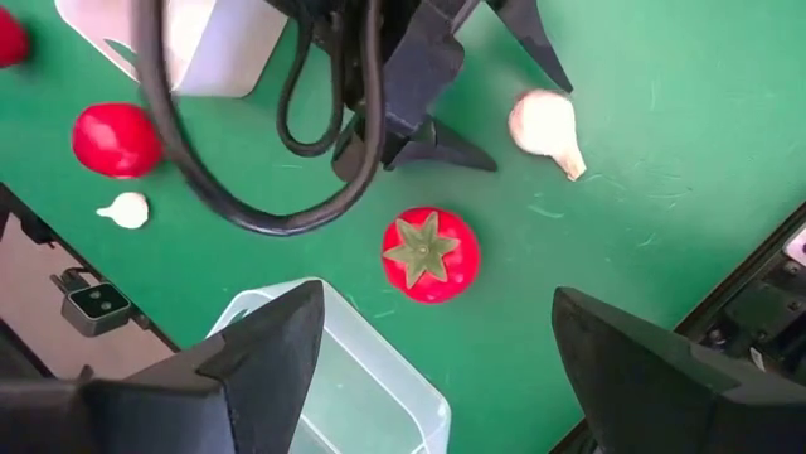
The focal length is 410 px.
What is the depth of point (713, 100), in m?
0.249
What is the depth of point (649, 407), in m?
0.072
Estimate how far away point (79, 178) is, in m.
0.443
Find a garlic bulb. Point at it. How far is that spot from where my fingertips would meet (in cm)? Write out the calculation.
Where the fingertips would meet: pixel (444, 300), depth ~ 10.9 cm
Garlic bulb: pixel (542, 117), depth ~ 25.3 cm
Ahead = object depth - fingertip depth = 25.3 - 10.9 = 14.4 cm
Right of the fingertips ~ 7.5 cm
Down from the fingertips ~ -8.8 cm
Total distance = sqrt(ahead**2 + right**2 + down**2) = sqrt(14.4**2 + 7.5**2 + (-8.8)**2) = 18.5 cm
